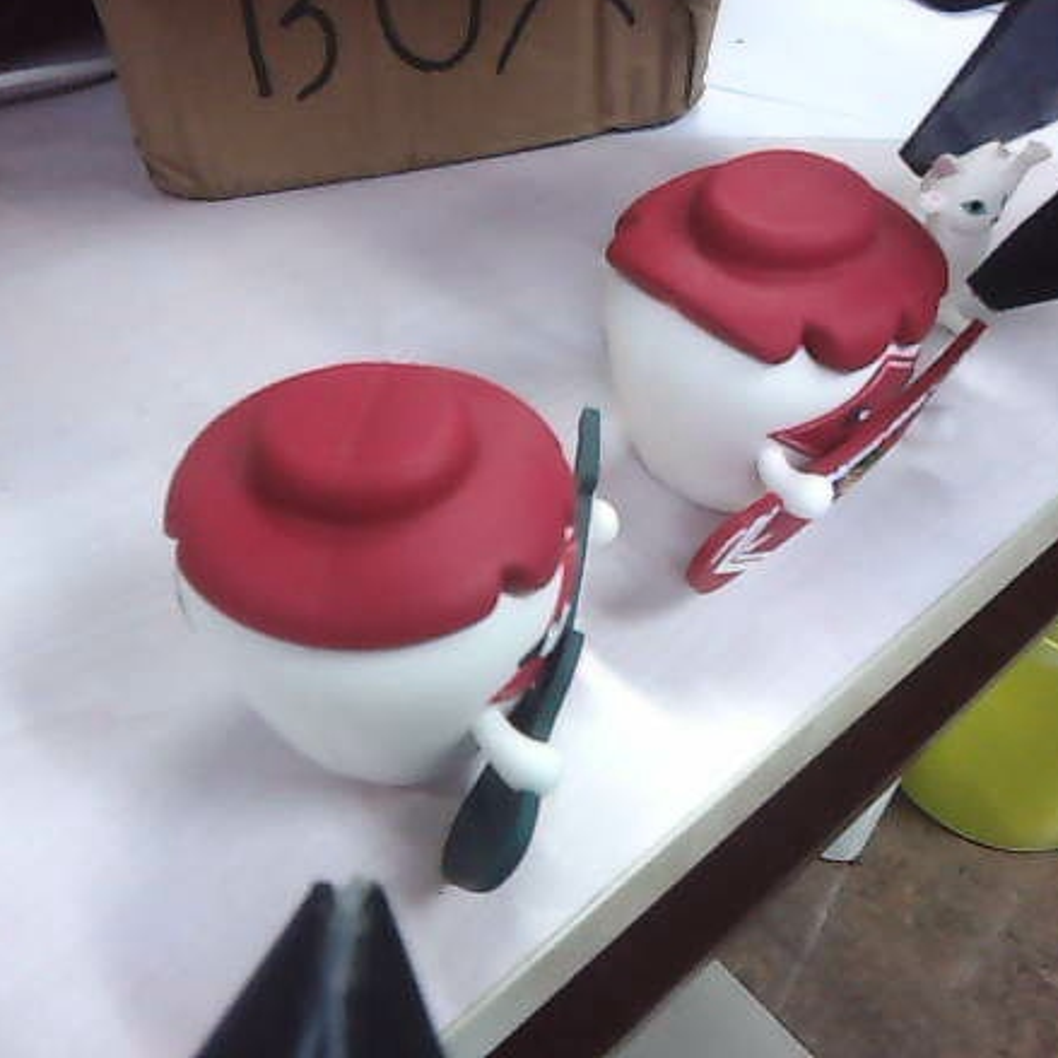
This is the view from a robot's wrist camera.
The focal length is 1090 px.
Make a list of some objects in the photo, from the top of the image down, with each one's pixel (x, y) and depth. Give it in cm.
1. red and white figurine: [767, 314]; 20.3 cm
2. red and white figurine: [381, 560]; 15.8 cm

